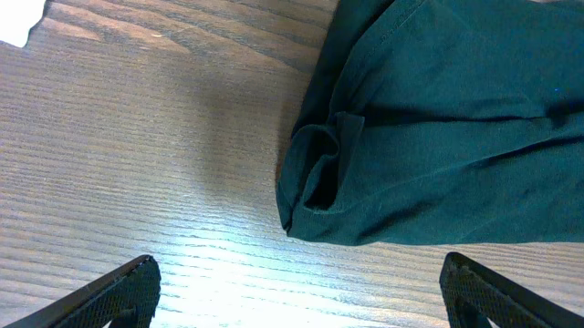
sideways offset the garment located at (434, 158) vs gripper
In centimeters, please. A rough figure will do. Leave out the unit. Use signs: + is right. +11
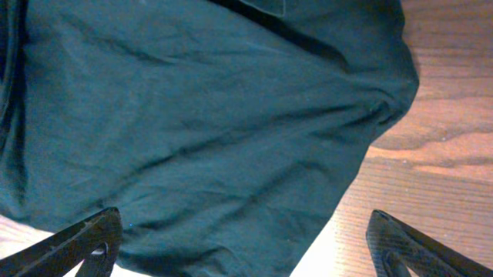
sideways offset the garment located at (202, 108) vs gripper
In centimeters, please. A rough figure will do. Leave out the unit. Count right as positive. -4
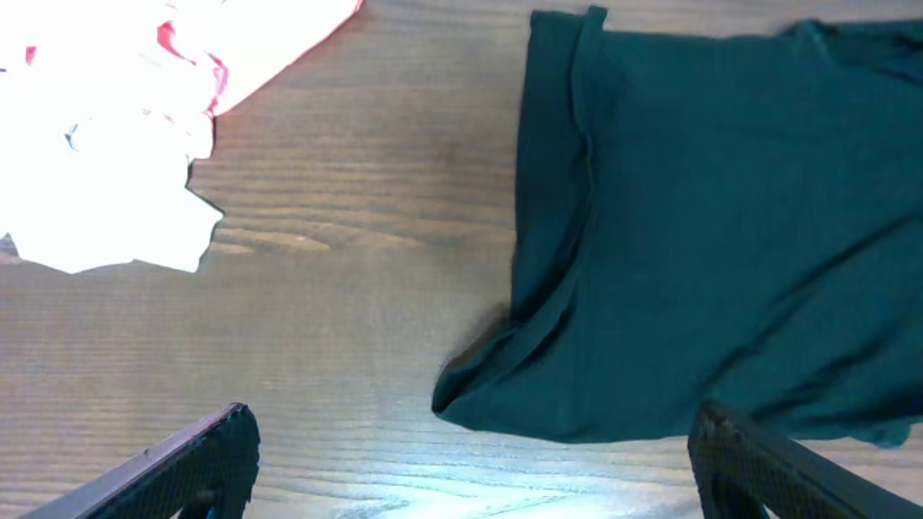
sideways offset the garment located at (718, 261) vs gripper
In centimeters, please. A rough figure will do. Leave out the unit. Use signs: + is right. +19
